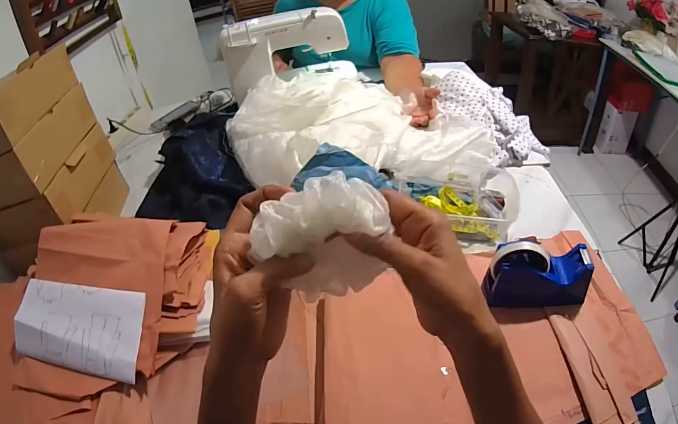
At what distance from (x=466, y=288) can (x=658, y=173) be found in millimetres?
2078

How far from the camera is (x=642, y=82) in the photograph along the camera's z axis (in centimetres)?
154.2

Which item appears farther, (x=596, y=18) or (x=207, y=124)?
(x=596, y=18)

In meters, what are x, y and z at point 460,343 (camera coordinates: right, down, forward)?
(0.092, 0.096, 0.266)

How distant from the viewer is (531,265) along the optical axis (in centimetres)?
48.9

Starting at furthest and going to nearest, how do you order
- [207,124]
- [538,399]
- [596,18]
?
[596,18] > [207,124] > [538,399]

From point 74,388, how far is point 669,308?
81.50 inches

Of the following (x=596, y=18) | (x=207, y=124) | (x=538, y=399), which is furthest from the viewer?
(x=596, y=18)

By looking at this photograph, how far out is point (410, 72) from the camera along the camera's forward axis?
99.1 centimetres

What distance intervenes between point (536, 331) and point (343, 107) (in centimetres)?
52.9

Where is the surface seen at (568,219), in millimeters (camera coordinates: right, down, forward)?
(438, 3, 643)

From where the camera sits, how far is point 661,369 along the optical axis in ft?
1.27

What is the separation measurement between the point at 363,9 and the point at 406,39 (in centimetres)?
16.9

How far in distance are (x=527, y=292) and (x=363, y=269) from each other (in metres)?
0.34

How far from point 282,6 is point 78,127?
2.510ft

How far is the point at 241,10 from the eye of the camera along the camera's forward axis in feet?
10.41

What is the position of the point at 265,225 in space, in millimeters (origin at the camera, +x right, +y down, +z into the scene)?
(-49, 8, 255)

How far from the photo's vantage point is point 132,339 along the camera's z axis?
0.46m

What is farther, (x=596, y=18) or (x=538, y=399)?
(x=596, y=18)

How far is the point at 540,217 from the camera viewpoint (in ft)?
2.13

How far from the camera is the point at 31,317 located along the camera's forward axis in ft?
1.36

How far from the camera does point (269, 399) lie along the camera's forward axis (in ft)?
1.47
